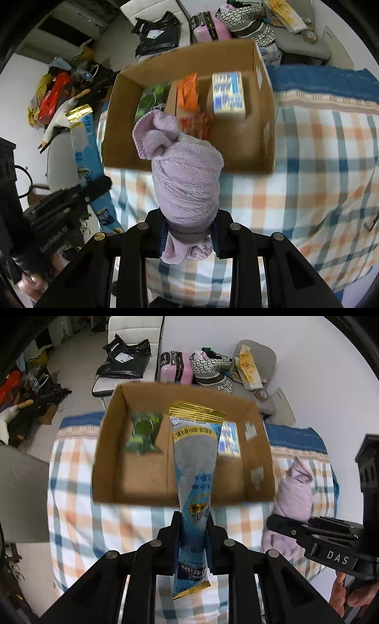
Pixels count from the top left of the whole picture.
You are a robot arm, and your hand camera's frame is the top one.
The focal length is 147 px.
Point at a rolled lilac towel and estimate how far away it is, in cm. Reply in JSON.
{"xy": [187, 180], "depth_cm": 7.8}
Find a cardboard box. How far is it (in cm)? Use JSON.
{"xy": [260, 71], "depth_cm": 20.0}
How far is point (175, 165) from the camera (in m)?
0.08
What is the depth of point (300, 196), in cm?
22.2
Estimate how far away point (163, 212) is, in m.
0.09
